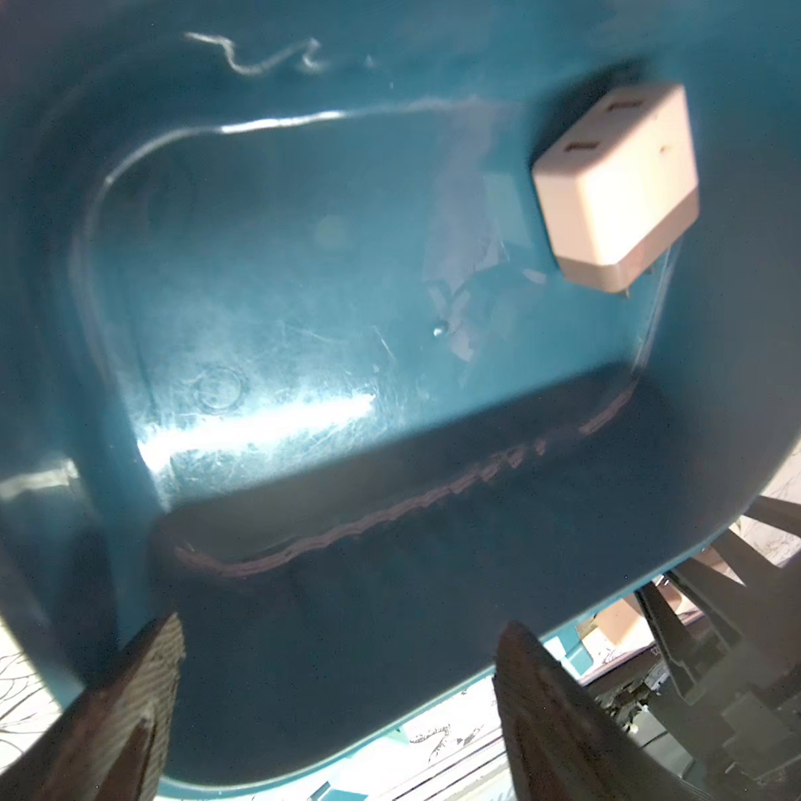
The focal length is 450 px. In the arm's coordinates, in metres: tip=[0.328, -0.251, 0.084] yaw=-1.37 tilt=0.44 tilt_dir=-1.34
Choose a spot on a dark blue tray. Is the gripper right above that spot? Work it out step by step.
Dark blue tray: at (265, 396)
Spot straight below the gripper: (256, 472)
Offset right in the image ≈ 0.004 m
Offset up in the image ≈ 0.026 m
Image right, in the arm's axes = (cos(yaw), sin(yaw)) = (cos(-1.37), sin(-1.37)) = (0.199, -0.980)
Image up, in the arm's axes = (-sin(yaw), cos(yaw)) = (0.980, 0.199)
Move = offset right × image right + offset up × image up = 0.004 × (0.199, -0.980) + 0.026 × (0.980, 0.199) = (0.026, 0.001) m
Target = tip + move = (0.328, -0.251) + (0.026, 0.001) = (0.354, -0.250) m
Distance to move = √(0.026² + 0.001²) = 0.026 m
Lined up (within 0.02 m)? 0.026 ≥ 0.02, so no
